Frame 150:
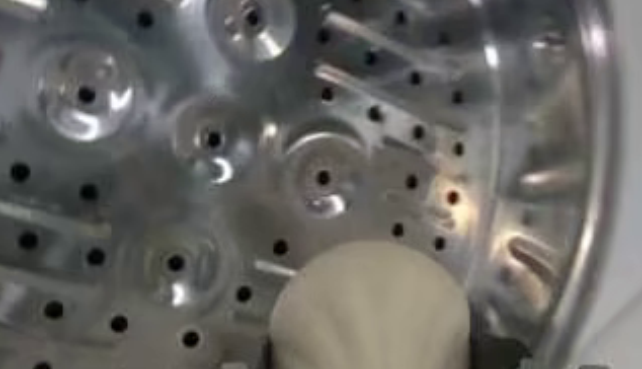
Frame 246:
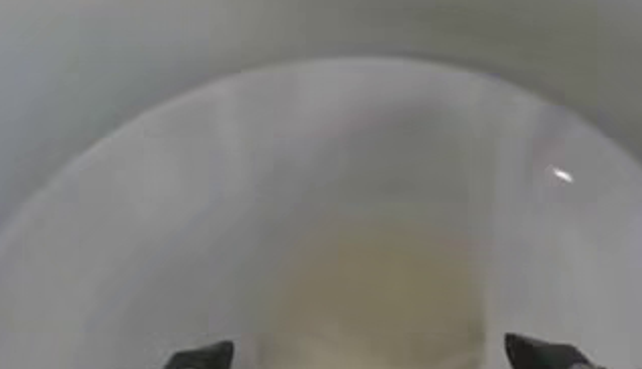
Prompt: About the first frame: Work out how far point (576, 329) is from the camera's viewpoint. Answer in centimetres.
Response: approx. 24.9 cm

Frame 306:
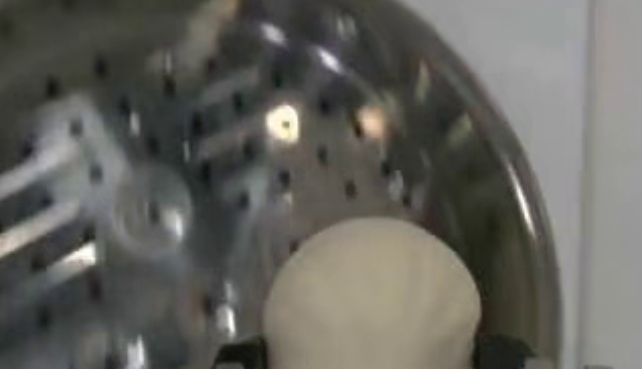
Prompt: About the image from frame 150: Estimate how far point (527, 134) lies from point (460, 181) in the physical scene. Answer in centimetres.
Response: approx. 3.9 cm

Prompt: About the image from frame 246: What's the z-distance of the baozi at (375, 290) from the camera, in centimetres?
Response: approx. 24.5 cm

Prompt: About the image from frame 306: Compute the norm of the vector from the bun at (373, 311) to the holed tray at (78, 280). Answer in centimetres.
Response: approx. 15.6 cm

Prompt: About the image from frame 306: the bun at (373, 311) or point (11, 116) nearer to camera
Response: the bun at (373, 311)

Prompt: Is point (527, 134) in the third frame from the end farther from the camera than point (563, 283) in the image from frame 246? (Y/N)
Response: Y

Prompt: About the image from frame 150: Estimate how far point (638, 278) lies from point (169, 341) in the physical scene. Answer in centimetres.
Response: approx. 41.7 cm

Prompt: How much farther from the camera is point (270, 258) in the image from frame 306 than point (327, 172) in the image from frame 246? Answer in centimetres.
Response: 10.5 cm

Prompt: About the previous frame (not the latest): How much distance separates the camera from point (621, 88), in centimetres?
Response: approx. 26.9 cm

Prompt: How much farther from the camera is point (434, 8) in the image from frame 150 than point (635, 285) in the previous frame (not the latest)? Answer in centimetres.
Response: 6.4 cm

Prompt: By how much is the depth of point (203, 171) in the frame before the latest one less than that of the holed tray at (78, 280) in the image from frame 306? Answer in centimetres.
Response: 8.5 cm

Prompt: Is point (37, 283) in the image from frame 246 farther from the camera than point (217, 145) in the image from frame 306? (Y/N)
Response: N

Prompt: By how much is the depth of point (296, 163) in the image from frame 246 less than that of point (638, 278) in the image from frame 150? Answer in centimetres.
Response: 30.8 cm

